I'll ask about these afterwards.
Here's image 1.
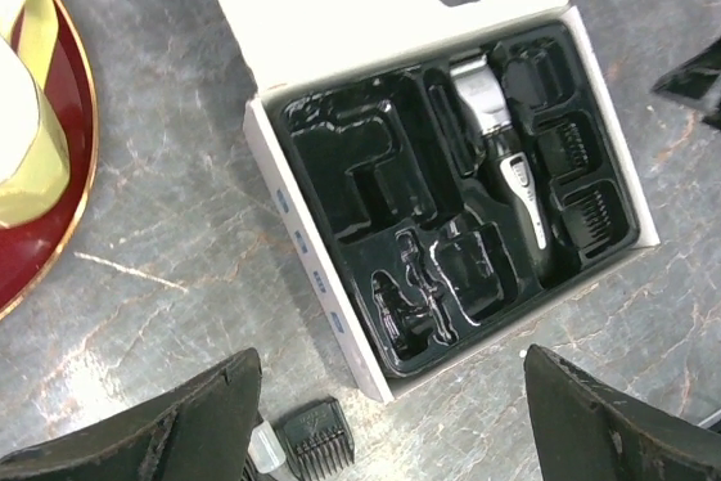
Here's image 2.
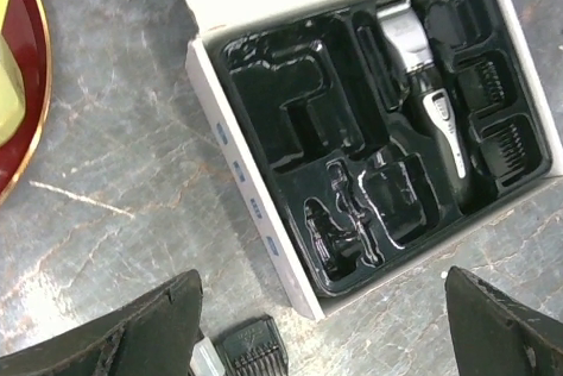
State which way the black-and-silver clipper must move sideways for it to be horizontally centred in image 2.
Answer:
left
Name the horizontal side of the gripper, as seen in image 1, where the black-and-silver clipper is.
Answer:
right
